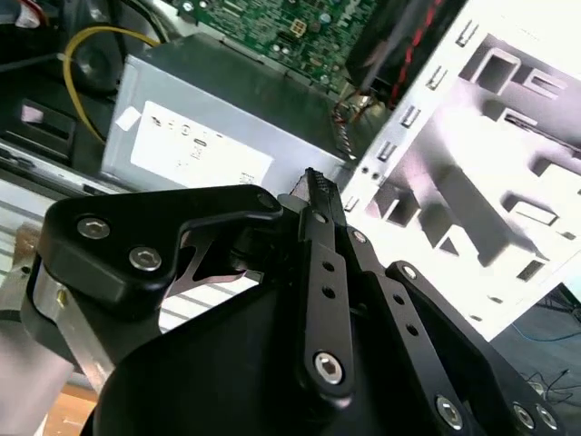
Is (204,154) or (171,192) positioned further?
(204,154)

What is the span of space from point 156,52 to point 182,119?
4.7cm

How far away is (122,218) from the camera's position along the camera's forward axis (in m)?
0.084

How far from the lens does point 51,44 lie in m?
0.308

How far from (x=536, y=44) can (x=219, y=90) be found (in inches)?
11.51

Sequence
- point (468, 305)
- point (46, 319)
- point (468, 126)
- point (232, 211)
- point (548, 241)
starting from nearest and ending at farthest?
point (46, 319) < point (232, 211) < point (468, 126) < point (548, 241) < point (468, 305)

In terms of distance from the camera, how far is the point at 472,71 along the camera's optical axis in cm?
29.6

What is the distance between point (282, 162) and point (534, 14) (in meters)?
0.269

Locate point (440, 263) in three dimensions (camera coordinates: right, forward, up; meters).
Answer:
(0.190, 0.449, -0.061)

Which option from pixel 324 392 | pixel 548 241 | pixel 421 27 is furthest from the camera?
pixel 548 241

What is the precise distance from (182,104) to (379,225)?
0.286m

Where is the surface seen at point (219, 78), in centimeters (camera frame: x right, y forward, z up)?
(-4.5, 23.1, 8.8)

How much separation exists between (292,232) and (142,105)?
13.7 cm

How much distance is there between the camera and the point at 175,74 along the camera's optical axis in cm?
19.9

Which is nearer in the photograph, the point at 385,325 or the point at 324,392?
the point at 324,392

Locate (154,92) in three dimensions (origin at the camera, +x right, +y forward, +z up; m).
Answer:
(-0.075, 0.200, 0.069)

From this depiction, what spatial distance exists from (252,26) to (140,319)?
296mm

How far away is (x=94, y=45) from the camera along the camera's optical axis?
32.9 centimetres

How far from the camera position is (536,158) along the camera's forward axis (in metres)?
0.365

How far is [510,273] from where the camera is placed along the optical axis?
27.0 cm

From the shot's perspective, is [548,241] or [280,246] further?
[548,241]

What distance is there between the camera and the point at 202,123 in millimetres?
209

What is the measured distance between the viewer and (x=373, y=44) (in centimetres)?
24.0
